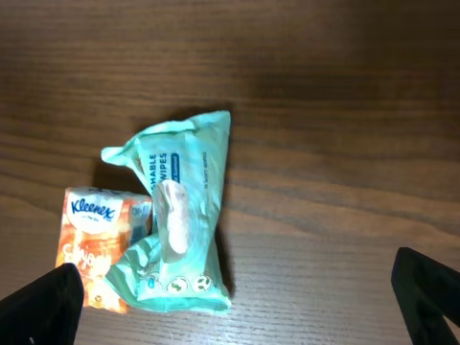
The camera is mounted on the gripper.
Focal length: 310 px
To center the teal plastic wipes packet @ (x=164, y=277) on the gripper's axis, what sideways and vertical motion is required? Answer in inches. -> Aligning the claw with the teal plastic wipes packet @ (x=164, y=277) in the tool frame takes 1.4 inches to the left and 2.0 inches down.
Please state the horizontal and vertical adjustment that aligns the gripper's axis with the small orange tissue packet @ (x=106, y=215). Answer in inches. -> Shift 2.9 inches to the left and 1.3 inches down.
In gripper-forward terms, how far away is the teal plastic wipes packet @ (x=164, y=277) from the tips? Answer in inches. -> Around 2.3 inches to go.
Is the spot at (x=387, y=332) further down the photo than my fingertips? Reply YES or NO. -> YES.
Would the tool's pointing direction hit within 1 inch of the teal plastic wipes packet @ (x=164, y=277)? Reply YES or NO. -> NO
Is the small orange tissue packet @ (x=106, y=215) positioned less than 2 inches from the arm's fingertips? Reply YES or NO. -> NO
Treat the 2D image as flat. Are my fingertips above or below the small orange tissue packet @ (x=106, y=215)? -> In the 2D image, the fingertips are below the small orange tissue packet @ (x=106, y=215).
